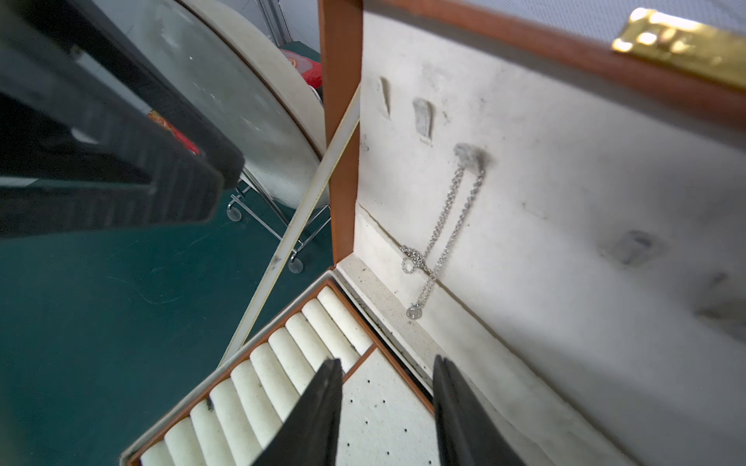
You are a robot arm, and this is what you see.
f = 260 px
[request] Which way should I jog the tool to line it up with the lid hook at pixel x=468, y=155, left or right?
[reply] Right
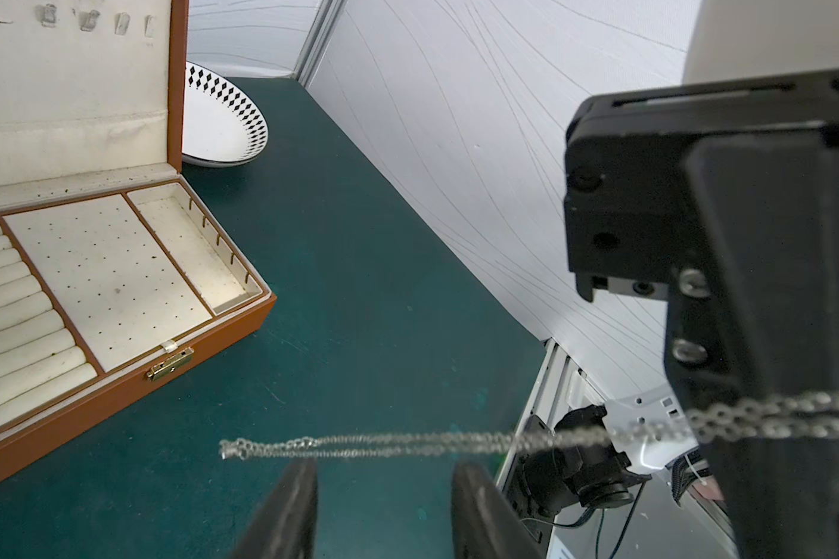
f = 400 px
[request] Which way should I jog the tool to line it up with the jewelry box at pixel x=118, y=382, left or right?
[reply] Left
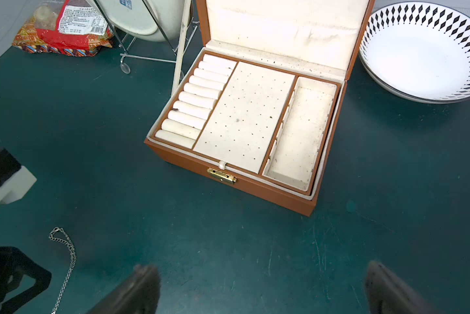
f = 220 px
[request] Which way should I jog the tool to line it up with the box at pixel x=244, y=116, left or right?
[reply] Left
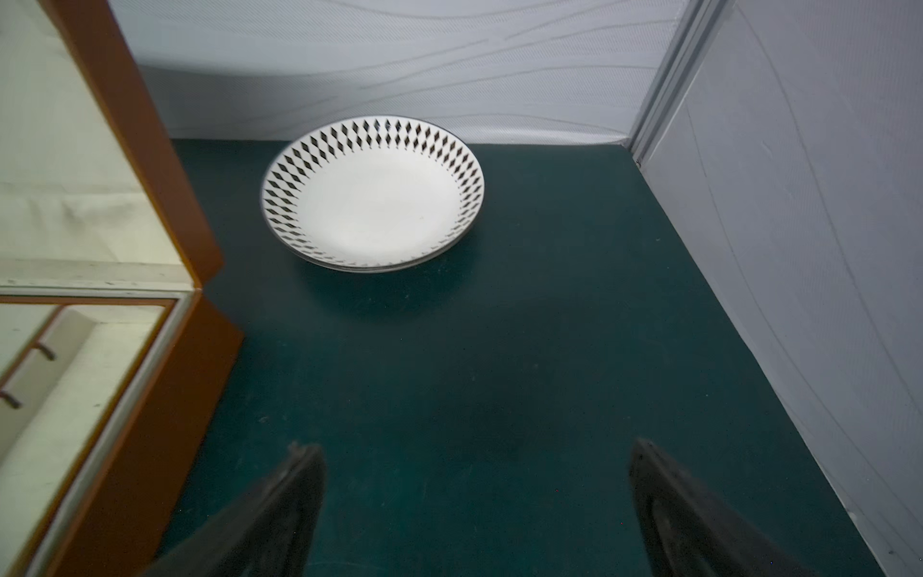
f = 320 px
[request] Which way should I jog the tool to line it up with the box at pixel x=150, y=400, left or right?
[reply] Left
